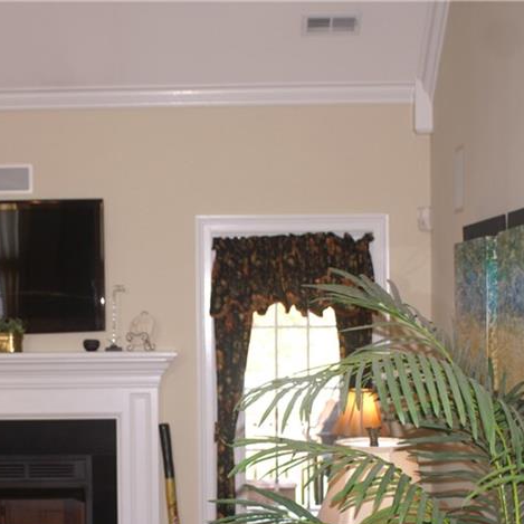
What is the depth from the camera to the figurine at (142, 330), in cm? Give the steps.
Edges: (141, 310), (141, 351)
Actual size parallel to the image plane ≈ 21.5 cm
Size in pixels = 351 - 310 = 41 px
Focal length ≈ 1240 px
Distance = focal length × actual size / size in pixels = 1240 × 21.5 / 41 = 650.2 cm
